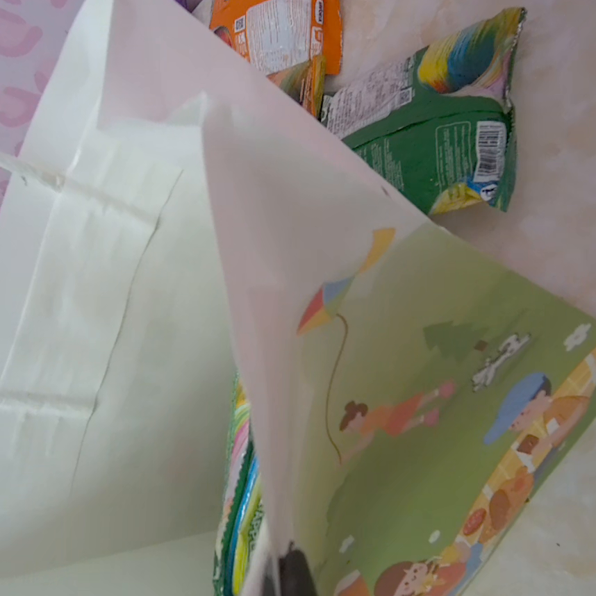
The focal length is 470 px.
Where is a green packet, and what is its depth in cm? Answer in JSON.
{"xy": [424, 114], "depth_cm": 30.8}
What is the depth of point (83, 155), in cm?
15.5
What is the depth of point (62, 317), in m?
0.190
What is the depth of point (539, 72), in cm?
31.0
